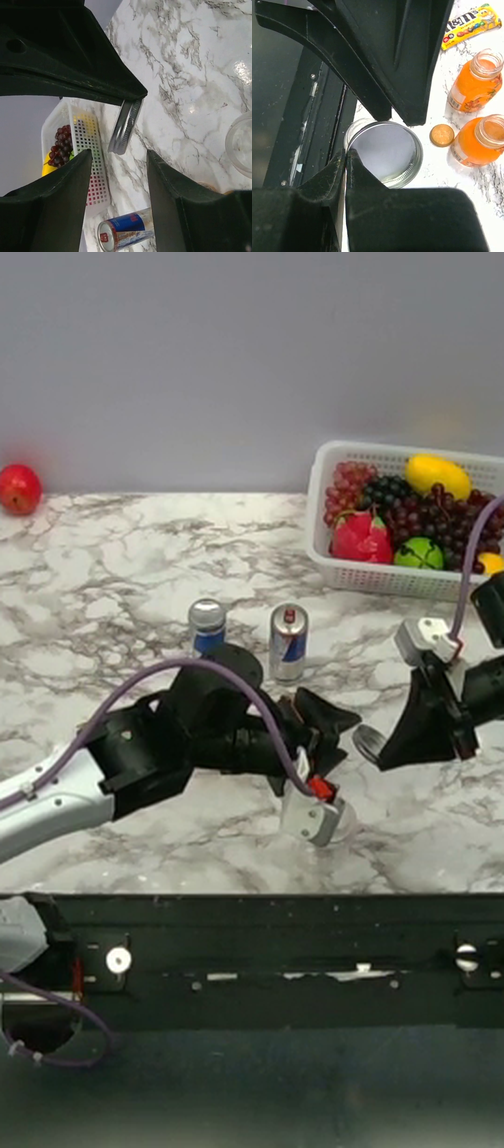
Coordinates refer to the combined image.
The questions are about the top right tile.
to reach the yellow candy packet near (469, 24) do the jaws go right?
yes
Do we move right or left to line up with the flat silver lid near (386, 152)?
right
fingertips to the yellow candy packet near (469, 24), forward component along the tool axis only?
0.332 meters
